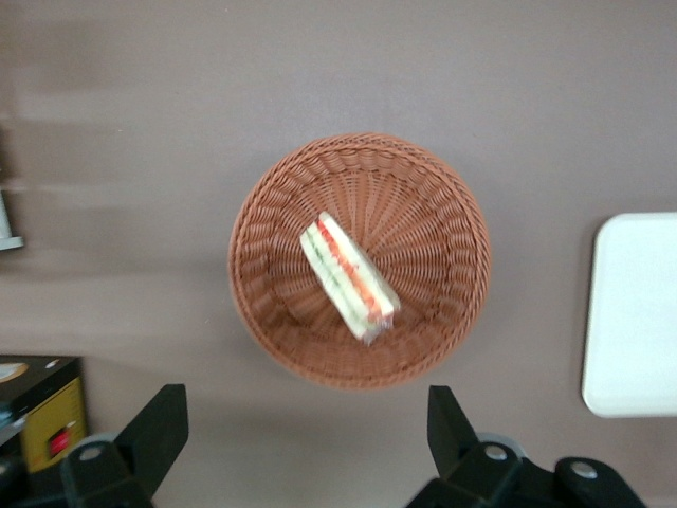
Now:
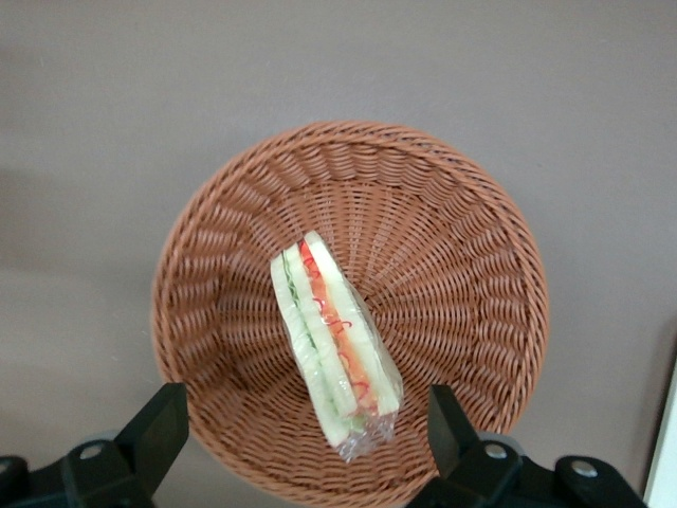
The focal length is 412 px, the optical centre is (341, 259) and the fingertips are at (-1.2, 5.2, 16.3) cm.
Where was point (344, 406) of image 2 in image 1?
[361, 314]
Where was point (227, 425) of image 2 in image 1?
[292, 348]
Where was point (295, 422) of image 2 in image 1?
[336, 341]
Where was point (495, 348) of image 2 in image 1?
[460, 268]
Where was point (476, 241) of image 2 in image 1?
[435, 198]
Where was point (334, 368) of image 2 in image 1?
[352, 294]
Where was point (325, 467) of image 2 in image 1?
[360, 364]
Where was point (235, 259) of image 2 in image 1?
[275, 240]
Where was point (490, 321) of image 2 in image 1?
[454, 250]
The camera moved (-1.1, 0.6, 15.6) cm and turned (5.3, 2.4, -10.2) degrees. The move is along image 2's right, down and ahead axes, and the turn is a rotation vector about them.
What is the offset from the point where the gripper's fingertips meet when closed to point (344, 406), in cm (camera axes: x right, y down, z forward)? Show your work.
Same point in image 1: (361, 314)
Lens distortion: small
Without the rotation = (361, 314) rotated by (-5.3, -2.4, 10.2) degrees = (330, 354)
Shift in y = 354 − 406 = -52 px
Pixels from centre = 354 − 259 = 95 px
Depth = (focal length × move down − pixels from centre × move ahead) ÷ shift = (412 × 0.6 − 95 × 15.6) ÷ (-52) = (247.2 − 1482) ÷ (-52) = -1234.8 ÷ (-52) = 23.7 cm
Right of the camera = (x − centre x) × depth ÷ focal length = (344 − 341) × 23.7 ÷ 412 = 0.2 cm
Down from the camera = (y − centre y) × depth ÷ focal length = (406 − 259) × 23.7 ÷ 412 = 8.5 cm
Offset = (right, down, depth) − fingertips = (0.2, 8.5, 23.7) − (-1.2, 5.2, 16.3) = (1.4, 3.3, 7.4) cm
Between the fingers? no
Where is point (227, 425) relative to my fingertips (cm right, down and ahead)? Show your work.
Same point in image 1: (292, 348)
Lens distortion: small
Without the rotation = (292, 348) rotated by (-5.3, -2.4, 10.2) degrees = (254, 377)
Shift in y = 377 − 425 = -48 px
Pixels from centre = 377 − 259 = 118 px
Depth = (focal length × move down − pixels from centre × move ahead) ÷ shift = (412 × 0.6 − 118 × 15.6) ÷ (-48) = (247.2 − 1840.8) ÷ (-48) = -1593.6 ÷ (-48) = 33.2 cm
Right of the camera ≈ -9.2 cm
Down from the camera ≈ 13.5 cm
Offset = (right, down, depth) − fingertips = (-9.2, 13.5, 33.2) − (-1.2, 5.2, 16.3) = (-8.0, 8.3, 16.9) cm
Between the fingers? no
